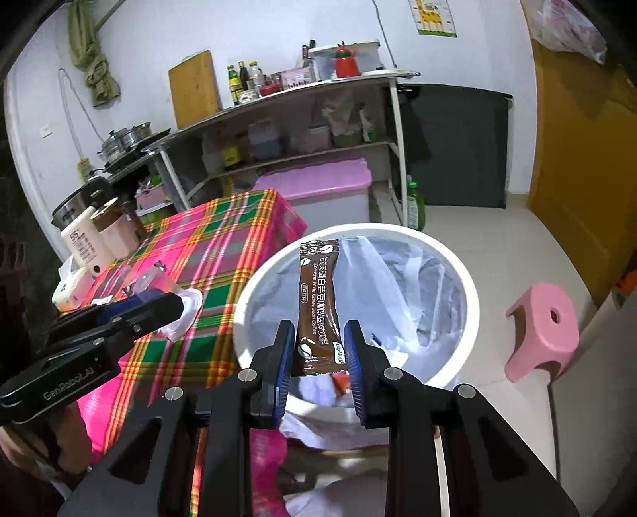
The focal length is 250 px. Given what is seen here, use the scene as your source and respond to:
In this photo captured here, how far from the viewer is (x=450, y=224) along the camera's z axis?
1.08 metres

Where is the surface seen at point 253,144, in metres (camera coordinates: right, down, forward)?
(-0.316, -0.621, 1.101)

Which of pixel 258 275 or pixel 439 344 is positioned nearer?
pixel 439 344

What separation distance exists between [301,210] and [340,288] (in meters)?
0.67

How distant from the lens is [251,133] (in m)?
1.06

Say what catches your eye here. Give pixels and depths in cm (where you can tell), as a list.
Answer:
- pink stool [544,330]
- brown coffee sachet [318,294]: 13.6 cm
- cup [188,308]

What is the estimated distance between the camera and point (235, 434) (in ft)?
0.17

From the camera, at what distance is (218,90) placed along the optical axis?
3.327ft

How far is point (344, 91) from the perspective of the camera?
0.85 m

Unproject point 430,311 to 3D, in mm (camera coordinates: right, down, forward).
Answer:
(145, 55, 285)

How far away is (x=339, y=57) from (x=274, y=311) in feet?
2.80

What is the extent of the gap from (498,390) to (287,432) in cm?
64.2

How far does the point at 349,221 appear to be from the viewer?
0.99 metres

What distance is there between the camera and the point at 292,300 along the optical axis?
314 mm

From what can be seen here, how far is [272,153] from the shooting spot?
3.718 feet

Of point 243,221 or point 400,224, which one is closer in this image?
point 243,221

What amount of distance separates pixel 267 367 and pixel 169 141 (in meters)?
1.18

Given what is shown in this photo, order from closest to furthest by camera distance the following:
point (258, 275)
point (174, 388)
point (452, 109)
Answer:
point (174, 388) → point (258, 275) → point (452, 109)
